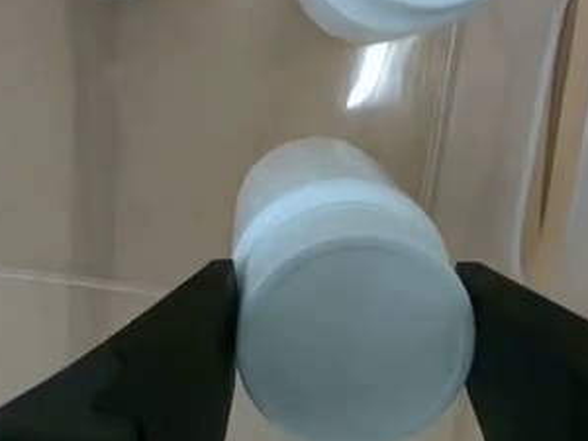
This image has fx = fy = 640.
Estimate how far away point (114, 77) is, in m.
0.175
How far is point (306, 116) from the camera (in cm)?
17.6
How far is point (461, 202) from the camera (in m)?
0.178
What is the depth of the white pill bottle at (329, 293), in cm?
9.1
